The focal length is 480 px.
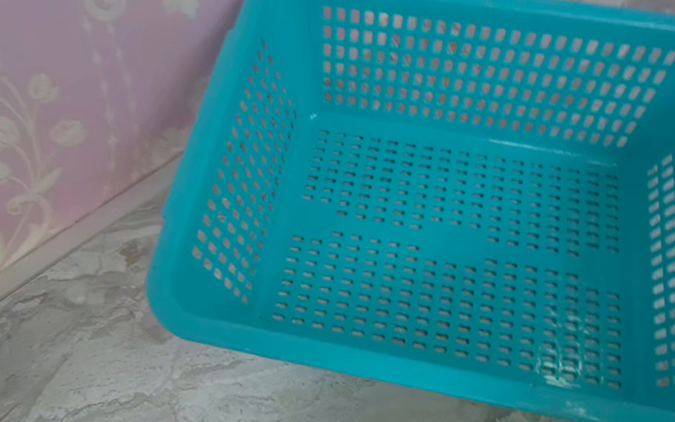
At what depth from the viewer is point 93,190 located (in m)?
0.41

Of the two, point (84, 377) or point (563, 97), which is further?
point (563, 97)

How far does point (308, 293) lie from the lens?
36.5 cm

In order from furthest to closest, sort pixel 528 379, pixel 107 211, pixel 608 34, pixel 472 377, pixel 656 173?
pixel 107 211, pixel 656 173, pixel 608 34, pixel 528 379, pixel 472 377

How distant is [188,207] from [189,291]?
0.05m

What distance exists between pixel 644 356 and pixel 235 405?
292 mm

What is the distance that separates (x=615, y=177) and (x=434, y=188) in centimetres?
15.0

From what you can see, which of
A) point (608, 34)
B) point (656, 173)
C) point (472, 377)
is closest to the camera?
point (472, 377)

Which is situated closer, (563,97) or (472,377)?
(472,377)

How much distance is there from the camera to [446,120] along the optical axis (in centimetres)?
42.0

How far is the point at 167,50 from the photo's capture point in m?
0.38

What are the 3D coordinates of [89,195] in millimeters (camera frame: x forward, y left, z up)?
(413, 209, 9)

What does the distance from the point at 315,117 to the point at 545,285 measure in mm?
231

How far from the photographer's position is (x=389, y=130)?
432 millimetres

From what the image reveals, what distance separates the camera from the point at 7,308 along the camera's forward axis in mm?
368

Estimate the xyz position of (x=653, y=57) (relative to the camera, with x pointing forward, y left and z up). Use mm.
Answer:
(351, -220, 97)

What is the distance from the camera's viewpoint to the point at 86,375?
1.122 feet

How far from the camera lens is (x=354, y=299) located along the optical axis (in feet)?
1.18

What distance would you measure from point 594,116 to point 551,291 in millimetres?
134

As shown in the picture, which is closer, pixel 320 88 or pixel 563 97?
pixel 563 97

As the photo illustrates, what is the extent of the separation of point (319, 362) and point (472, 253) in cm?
18.2

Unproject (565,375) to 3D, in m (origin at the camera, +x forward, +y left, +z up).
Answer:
(0.329, -0.162, -0.109)

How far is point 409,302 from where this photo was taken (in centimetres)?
35.8
